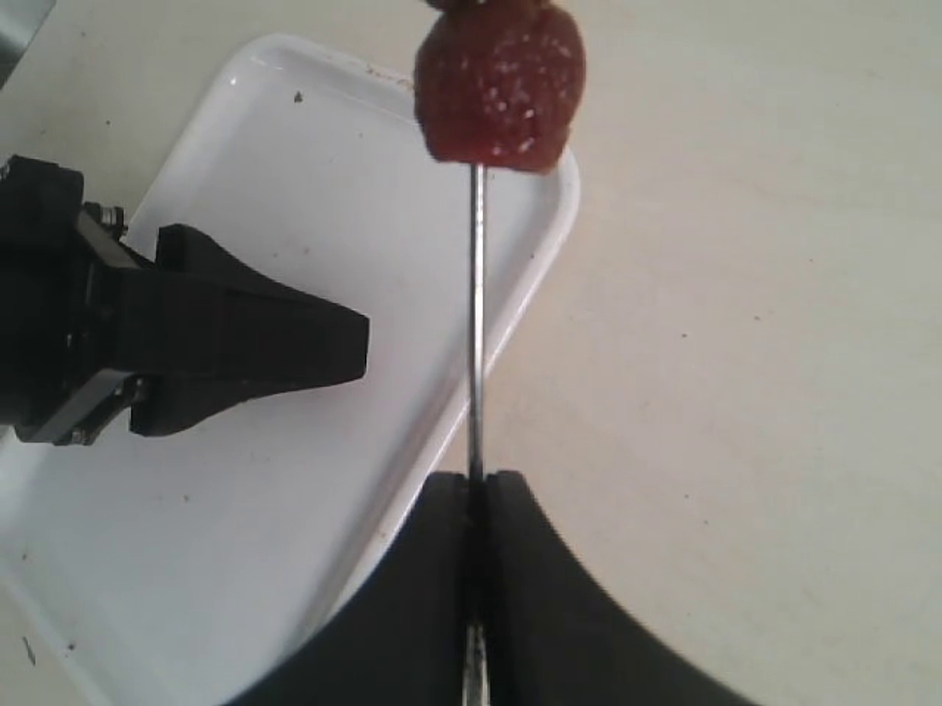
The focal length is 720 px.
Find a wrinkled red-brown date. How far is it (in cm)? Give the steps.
Pixel: (502, 62)
Opposite edges: (415, 86), (583, 86)
Span in pixels = 583 - 415 = 168 px
Physical span ~ 2.3 cm
Depth = focal length * physical span / span in pixels = 720 * 2.3 / 168 = 9.9 cm
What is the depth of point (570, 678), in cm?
6.4
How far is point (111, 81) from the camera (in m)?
0.38
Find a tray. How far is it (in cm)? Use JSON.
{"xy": [184, 558], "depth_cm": 27.3}
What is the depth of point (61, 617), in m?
0.29
